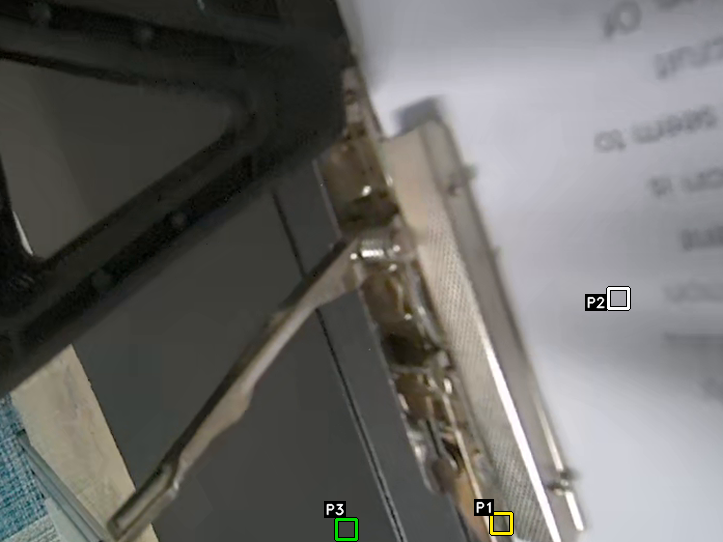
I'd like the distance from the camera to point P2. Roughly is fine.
11cm

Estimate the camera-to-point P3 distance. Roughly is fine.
20cm

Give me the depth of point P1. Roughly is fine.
15cm

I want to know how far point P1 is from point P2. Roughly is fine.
6cm

